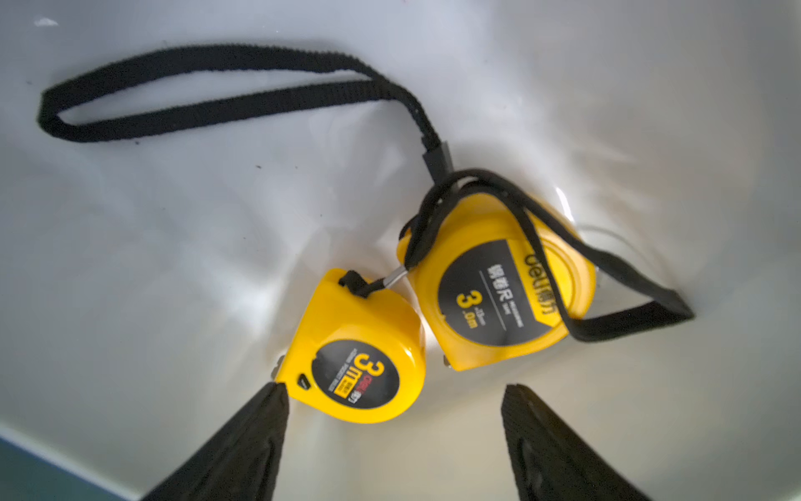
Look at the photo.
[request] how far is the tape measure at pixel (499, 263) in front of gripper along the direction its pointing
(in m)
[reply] 0.009 m.
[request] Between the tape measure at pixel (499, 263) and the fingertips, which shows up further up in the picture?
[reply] The tape measure at pixel (499, 263) is further up in the picture.
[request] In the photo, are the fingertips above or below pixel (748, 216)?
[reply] The fingertips appear below pixel (748, 216) in the photo.
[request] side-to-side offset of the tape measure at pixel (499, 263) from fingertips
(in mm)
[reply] Just about 30 mm to the right.
